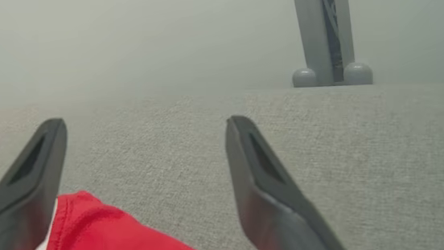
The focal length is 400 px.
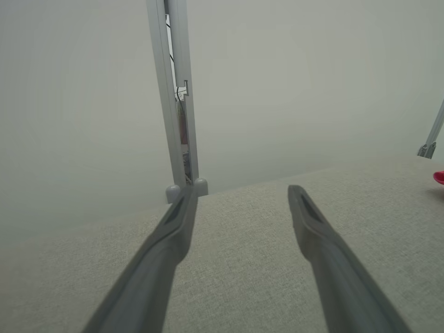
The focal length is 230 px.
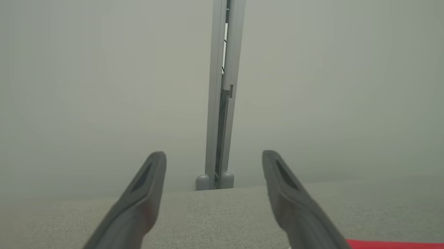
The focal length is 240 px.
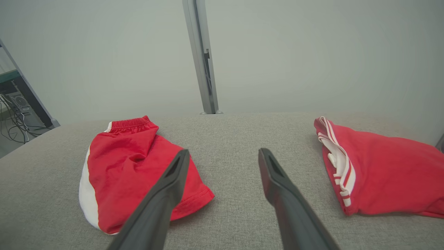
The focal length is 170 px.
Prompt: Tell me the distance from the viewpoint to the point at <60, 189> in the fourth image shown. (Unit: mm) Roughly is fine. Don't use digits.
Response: two hundred ninety-two millimetres

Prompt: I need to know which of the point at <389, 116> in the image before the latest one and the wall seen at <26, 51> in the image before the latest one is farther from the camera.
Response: the point at <389, 116> in the image before the latest one

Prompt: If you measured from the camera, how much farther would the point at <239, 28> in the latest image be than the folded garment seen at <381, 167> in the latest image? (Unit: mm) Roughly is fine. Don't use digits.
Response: three hundred seventy-four millimetres

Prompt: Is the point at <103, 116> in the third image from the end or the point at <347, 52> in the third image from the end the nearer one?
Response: the point at <103, 116> in the third image from the end

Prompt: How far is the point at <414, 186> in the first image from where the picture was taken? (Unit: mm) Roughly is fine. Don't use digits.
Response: two hundred fifty-one millimetres

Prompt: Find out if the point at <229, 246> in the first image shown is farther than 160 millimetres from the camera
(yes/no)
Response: yes

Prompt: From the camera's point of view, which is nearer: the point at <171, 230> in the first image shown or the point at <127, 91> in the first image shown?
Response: the point at <171, 230> in the first image shown

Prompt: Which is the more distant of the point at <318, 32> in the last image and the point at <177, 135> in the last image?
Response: the point at <318, 32> in the last image

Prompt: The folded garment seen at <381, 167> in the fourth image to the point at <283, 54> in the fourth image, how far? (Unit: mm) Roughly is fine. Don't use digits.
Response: five hundred twenty-three millimetres

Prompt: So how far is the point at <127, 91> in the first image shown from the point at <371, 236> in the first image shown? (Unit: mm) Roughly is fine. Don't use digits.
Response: seven hundred twenty-five millimetres

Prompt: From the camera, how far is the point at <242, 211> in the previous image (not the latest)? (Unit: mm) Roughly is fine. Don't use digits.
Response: three hundred sixty millimetres

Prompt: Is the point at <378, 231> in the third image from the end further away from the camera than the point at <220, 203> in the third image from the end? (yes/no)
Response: no

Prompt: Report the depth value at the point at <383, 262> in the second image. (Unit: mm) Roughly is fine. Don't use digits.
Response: two hundred twelve millimetres

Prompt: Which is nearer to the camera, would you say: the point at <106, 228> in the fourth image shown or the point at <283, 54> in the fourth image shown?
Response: the point at <106, 228> in the fourth image shown

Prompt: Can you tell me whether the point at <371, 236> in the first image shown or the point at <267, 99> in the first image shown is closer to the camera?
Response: the point at <371, 236> in the first image shown

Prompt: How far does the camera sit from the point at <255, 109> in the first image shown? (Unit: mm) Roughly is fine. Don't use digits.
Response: three hundred seventy-seven millimetres

